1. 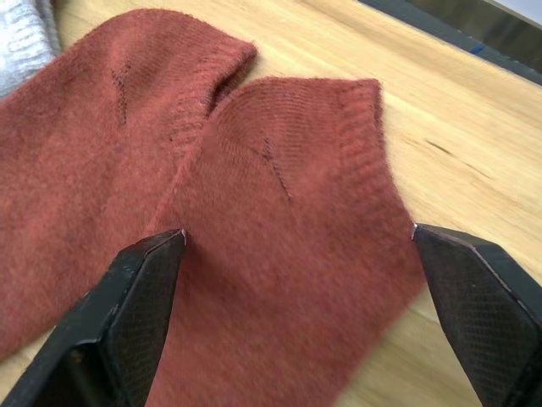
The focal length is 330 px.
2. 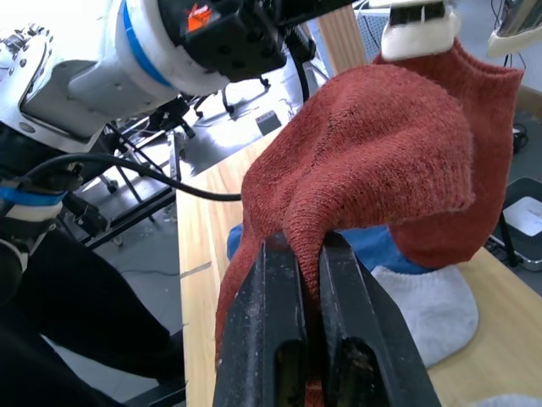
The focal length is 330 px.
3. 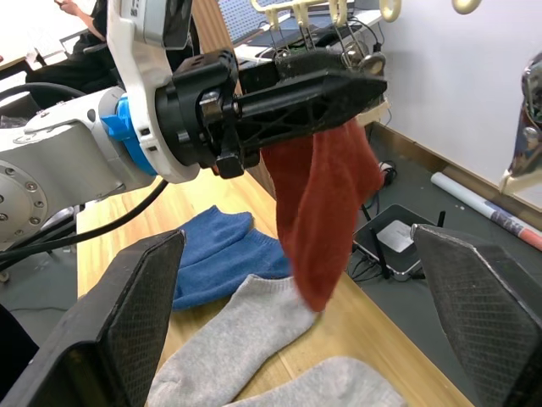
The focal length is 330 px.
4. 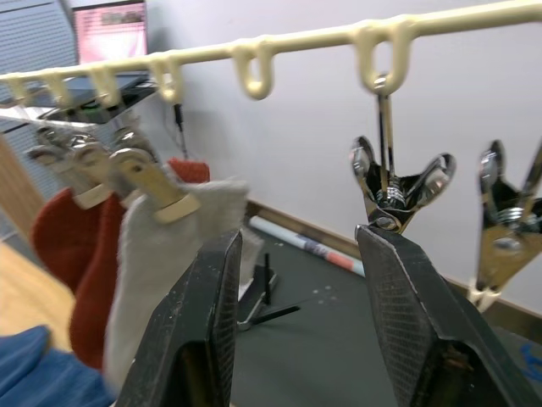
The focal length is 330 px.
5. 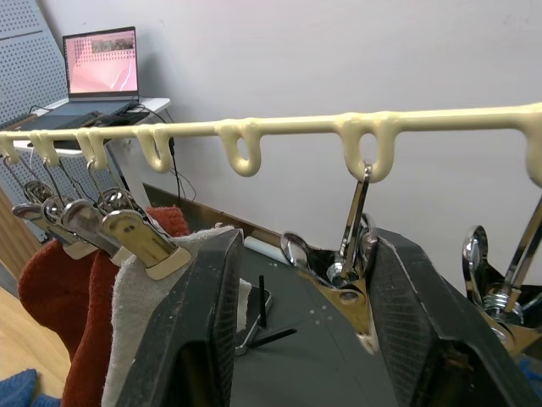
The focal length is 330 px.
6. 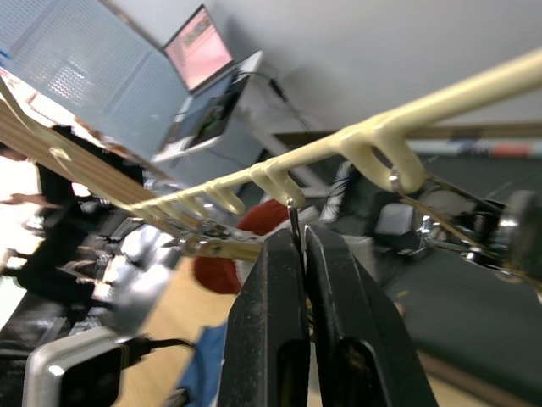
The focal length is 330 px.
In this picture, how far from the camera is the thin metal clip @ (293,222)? 4 inches.
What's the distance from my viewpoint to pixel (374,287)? 3 inches.
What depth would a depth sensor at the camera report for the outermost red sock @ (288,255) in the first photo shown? 4 inches.
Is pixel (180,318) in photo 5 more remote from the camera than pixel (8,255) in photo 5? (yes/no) No.
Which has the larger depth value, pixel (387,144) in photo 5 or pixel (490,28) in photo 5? Pixel (490,28) in photo 5.
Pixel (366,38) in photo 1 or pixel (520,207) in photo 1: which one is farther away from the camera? Pixel (366,38) in photo 1.
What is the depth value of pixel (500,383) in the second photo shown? 9 inches.
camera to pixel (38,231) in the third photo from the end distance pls 8 inches.
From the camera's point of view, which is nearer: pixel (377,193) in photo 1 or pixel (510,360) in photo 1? Pixel (510,360) in photo 1.
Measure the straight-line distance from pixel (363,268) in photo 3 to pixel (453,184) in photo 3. 20 inches.
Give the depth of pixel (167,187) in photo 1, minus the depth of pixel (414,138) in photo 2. 1 inch.
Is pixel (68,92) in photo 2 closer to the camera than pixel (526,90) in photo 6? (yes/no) No.
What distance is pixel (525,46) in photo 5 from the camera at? 24 inches.
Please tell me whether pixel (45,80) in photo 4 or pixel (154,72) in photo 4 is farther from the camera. Pixel (45,80) in photo 4.
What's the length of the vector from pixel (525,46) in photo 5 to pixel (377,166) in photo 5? 29 inches.
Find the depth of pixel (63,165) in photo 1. 5 inches.
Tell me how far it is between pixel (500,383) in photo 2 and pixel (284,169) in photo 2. 9 inches.
